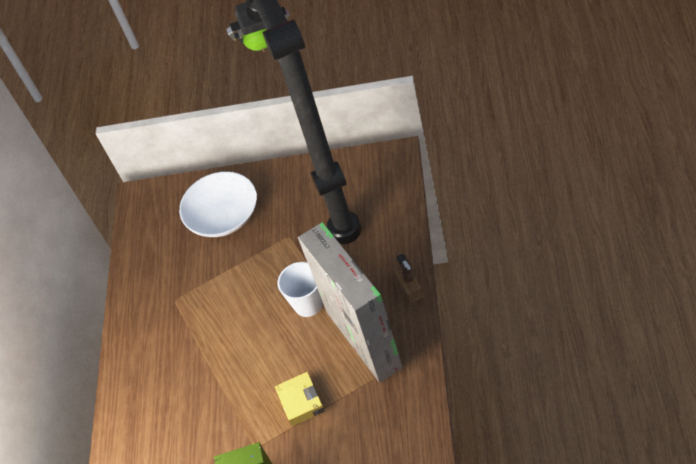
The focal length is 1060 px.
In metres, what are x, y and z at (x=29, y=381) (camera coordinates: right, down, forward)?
(-0.656, 0.308, 2.185)

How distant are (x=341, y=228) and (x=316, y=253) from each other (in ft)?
1.080

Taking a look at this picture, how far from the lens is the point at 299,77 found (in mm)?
1921

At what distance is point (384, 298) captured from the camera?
2.220 metres

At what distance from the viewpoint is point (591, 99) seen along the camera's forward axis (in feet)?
10.560

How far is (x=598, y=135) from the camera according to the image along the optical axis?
3.135 metres

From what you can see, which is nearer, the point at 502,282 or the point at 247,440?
the point at 247,440

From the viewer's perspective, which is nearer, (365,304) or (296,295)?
(365,304)

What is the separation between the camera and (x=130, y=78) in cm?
364.5

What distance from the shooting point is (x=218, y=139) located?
2511 millimetres

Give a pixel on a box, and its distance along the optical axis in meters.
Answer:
(351, 301), 1.894 meters

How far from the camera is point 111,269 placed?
2.397 meters

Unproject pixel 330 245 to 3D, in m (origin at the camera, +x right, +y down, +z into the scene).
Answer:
(-0.032, 0.025, 1.974)

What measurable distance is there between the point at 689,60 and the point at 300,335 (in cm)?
170.5

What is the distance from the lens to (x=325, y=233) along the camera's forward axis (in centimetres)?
199.2

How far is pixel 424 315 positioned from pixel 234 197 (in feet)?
1.822

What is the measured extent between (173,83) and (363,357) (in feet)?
5.819

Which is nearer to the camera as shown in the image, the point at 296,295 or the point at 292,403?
the point at 292,403

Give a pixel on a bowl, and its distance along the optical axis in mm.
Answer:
(218, 204), 2443 mm
